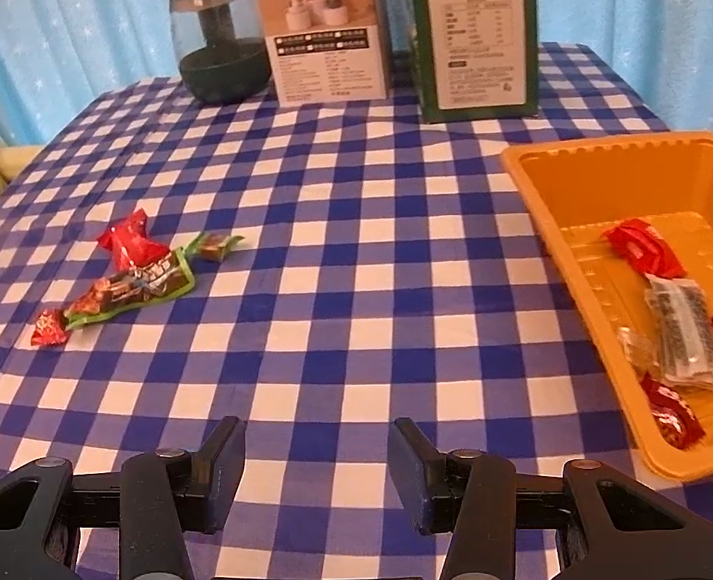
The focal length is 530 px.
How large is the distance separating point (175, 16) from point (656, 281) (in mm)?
624

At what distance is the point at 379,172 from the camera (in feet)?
1.618

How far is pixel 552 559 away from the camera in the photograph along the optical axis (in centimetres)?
23.1

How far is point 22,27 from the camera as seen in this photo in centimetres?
103.1

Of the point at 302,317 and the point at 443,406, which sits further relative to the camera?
the point at 302,317

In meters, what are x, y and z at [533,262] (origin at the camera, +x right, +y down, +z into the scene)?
(0.132, -0.021, 0.391)

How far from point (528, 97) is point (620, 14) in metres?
0.381

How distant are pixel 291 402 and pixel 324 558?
0.104 metres

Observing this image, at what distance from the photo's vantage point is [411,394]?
322 millimetres

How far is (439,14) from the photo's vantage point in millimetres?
475

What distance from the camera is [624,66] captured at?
0.771m

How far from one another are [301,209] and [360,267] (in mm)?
94

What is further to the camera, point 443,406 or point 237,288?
point 237,288

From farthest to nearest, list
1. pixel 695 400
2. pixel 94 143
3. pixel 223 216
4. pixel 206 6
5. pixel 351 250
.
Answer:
pixel 94 143, pixel 206 6, pixel 223 216, pixel 351 250, pixel 695 400

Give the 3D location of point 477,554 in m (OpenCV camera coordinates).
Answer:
(0.016, 0.034, 0.064)

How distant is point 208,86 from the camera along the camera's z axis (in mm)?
652

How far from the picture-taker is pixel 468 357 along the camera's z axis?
1.103ft

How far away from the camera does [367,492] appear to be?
278 mm

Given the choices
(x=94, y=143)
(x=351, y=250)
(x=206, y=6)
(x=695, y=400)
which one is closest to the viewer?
(x=695, y=400)

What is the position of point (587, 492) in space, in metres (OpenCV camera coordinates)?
(0.038, 0.032, 0.079)

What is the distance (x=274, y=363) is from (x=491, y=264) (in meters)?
0.172

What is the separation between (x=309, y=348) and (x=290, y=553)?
0.461ft

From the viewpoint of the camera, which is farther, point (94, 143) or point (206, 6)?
point (94, 143)
